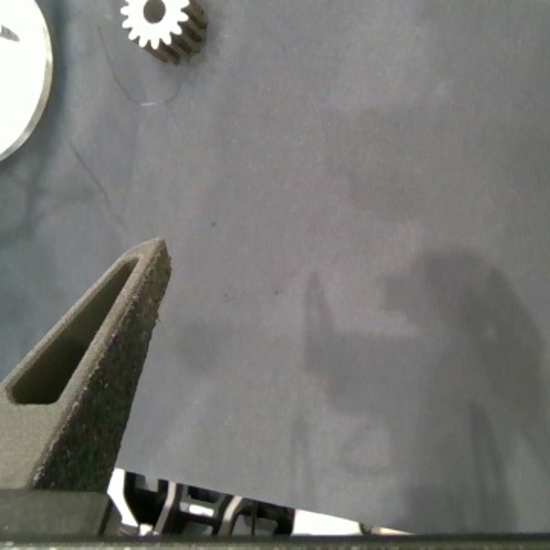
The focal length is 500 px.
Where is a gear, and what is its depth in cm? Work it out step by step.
Pixel: (170, 40)
Edges: (129, 32), (205, 32)
Span in pixels = 205 - 129 = 76 px
True span ≈ 4.3 cm
Distance = focal length · true span / span in pixels = 500 · 4.3 / 76 = 28.3 cm
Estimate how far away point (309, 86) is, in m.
0.286
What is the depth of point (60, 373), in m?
0.087
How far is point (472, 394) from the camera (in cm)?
27.5
